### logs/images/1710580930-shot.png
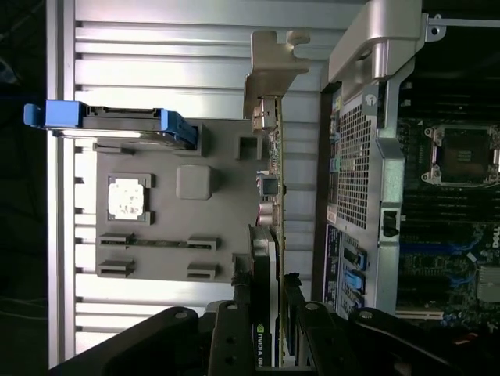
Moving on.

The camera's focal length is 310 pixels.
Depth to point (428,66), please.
0.341 m from the camera.

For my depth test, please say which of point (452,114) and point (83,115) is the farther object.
Point (452,114) is more distant.

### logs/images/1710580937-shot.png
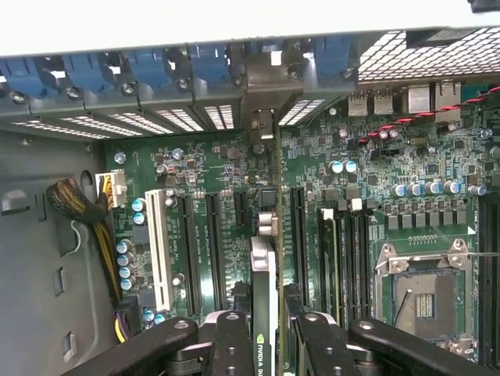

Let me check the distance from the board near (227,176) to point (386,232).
Around 0.128 m.

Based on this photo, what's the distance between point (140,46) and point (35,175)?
Estimated: 0.121 m.

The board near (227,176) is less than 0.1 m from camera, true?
No.

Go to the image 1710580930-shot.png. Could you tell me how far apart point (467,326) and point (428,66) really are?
Around 0.327 m.

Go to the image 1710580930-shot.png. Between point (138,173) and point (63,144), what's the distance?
Straight line: 0.110 m.

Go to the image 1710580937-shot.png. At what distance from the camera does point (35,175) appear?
Point (35,175) sits about 0.156 m away.

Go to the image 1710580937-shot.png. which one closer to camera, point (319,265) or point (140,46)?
Pretty sure it's point (140,46).

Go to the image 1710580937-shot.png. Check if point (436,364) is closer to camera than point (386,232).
Yes.

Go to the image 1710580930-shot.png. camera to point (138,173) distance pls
Its depth is about 0.387 m.

